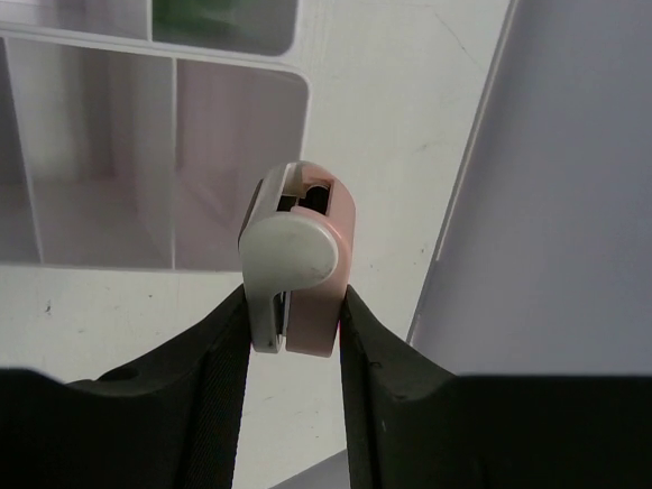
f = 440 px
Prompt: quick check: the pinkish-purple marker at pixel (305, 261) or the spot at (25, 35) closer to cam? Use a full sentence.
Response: Comparing the pinkish-purple marker at pixel (305, 261) and the spot at (25, 35), the smaller distance from the camera belongs to the pinkish-purple marker at pixel (305, 261).

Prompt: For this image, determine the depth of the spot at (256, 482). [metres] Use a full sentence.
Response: The depth at the spot at (256, 482) is 0.539 m.

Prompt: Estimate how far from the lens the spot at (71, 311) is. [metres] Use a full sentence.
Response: From where the picture was taken, the spot at (71, 311) is about 0.299 m away.

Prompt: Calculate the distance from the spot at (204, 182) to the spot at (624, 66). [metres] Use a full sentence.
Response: Measured in 3D, the distance from the spot at (204, 182) to the spot at (624, 66) is 0.369 m.

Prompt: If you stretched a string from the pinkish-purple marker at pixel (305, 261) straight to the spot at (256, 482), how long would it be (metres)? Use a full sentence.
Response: In the real scene, the pinkish-purple marker at pixel (305, 261) and the spot at (256, 482) are separated by 0.518 m, point to point.

